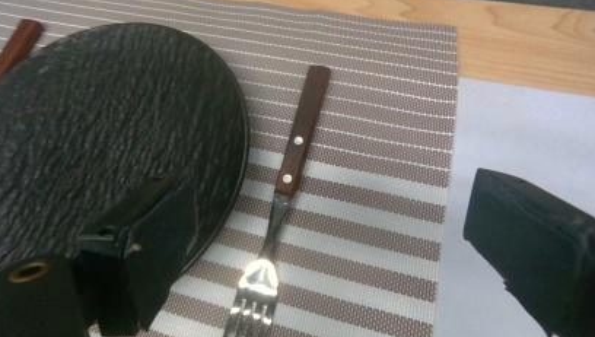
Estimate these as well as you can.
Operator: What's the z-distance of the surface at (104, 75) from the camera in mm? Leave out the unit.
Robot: 237
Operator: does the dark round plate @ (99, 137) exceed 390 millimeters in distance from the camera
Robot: no
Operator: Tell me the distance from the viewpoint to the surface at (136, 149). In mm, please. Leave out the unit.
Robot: 218
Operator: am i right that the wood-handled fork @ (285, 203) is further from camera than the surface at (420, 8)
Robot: no
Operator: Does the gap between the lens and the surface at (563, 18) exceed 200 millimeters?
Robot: yes
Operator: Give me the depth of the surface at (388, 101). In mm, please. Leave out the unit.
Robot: 223
